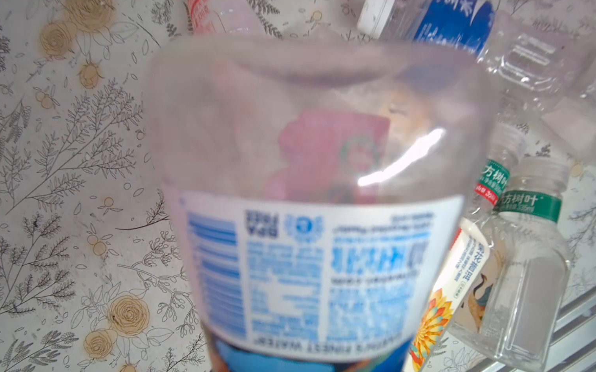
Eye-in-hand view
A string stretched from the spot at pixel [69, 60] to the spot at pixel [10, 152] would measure 0.096 m.
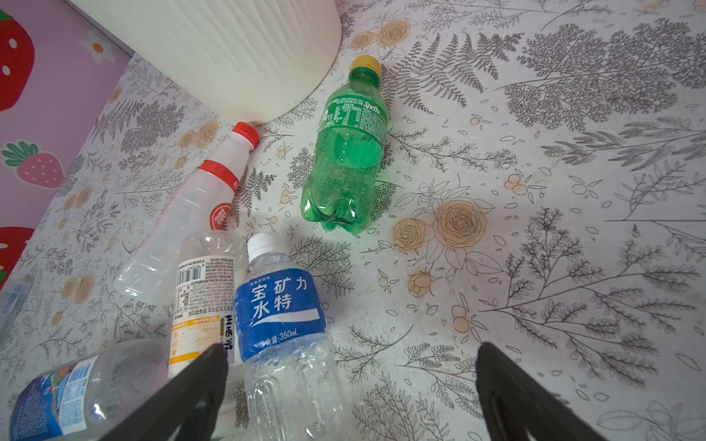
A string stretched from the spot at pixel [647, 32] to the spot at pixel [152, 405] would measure 0.370 m.
